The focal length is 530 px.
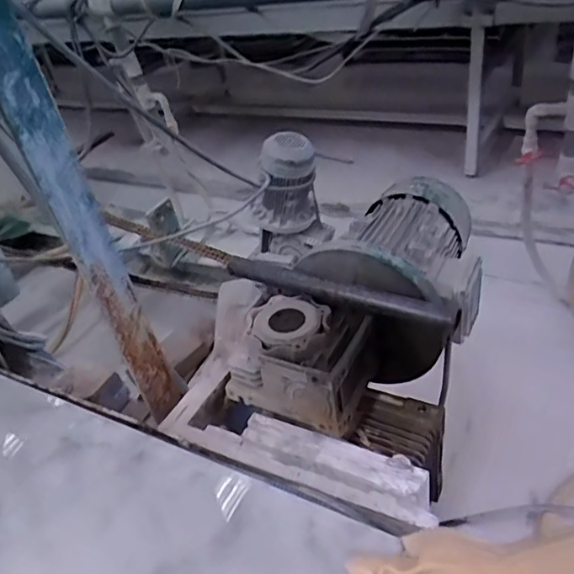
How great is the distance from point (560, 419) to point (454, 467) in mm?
339

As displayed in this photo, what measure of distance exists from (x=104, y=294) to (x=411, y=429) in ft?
1.222

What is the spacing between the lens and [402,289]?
551mm

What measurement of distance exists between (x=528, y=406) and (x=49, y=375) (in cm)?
133.6

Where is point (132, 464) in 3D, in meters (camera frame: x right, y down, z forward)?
(-0.155, 0.177, 0.534)

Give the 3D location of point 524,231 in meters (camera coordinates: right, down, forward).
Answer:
(1.019, -0.236, 2.283)

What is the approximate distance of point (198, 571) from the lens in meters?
0.434

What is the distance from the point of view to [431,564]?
381 millimetres

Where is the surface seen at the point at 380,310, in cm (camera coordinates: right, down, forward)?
(9.5, 2.5, 54.7)

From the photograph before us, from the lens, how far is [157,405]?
0.678 meters

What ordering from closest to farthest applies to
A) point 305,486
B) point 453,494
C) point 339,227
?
point 305,486 < point 453,494 < point 339,227

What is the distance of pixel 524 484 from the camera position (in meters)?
1.515

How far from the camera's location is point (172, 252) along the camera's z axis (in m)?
1.891

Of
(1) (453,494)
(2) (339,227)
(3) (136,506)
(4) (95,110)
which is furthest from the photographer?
(2) (339,227)

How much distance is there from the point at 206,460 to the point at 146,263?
161.8cm

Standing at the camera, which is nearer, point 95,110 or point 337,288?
point 337,288

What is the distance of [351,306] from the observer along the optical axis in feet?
1.851

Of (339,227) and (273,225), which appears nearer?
(273,225)

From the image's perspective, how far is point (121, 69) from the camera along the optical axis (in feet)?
6.177

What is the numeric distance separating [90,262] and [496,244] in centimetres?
212.3

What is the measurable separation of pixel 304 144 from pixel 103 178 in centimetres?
154.2

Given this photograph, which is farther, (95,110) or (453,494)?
(95,110)

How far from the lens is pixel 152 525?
476mm
